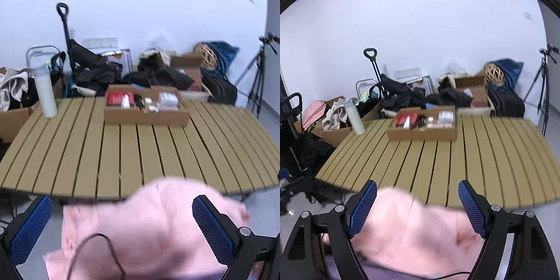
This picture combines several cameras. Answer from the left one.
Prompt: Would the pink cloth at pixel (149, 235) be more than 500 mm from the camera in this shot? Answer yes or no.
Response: no

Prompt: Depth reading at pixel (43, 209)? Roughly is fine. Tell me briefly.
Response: Looks like 86 mm.

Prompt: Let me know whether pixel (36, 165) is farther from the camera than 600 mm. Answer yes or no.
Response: no

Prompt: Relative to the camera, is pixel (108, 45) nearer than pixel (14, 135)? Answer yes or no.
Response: no

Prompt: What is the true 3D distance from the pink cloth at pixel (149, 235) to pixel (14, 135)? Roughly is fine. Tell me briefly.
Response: About 852 mm apart.

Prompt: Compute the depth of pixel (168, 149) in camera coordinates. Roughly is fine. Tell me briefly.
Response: About 511 mm.

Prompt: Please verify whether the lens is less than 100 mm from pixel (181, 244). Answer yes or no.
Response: no

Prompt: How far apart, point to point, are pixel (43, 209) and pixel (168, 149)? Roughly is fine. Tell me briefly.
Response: About 450 mm, straight-line.

